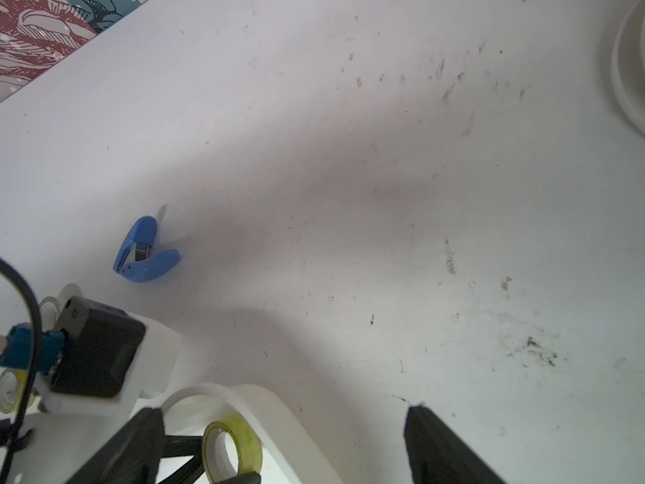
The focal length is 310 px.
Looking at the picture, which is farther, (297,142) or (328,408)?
(297,142)

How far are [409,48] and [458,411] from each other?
24.4cm

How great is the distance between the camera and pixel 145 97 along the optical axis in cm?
33.0

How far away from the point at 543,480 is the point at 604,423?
0.139ft

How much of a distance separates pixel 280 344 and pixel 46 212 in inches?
13.92

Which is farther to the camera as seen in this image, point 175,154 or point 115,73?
point 115,73

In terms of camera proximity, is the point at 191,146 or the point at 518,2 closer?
the point at 518,2

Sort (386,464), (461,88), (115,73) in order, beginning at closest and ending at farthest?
(386,464) < (461,88) < (115,73)

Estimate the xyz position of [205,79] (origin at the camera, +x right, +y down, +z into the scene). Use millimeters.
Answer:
(-125, -159, 309)

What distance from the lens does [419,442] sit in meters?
0.091

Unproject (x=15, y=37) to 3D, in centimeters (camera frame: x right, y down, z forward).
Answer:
(-44.9, -28.0, 39.2)

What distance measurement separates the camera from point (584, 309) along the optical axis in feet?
0.639

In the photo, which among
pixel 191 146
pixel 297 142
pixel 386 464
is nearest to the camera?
pixel 386 464

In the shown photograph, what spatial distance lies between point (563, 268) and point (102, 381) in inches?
10.13

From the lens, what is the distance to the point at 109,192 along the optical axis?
0.318 meters

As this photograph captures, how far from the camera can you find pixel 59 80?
0.385 metres

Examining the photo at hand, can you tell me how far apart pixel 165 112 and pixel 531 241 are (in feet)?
1.129

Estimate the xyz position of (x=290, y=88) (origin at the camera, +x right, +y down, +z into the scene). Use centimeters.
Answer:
(-3.1, -12.9, 27.7)

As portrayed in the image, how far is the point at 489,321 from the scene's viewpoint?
205 mm

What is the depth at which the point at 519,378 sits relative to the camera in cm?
19.5

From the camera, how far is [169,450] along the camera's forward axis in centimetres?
17.1

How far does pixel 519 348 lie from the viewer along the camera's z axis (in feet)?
0.650

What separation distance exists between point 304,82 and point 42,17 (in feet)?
1.392
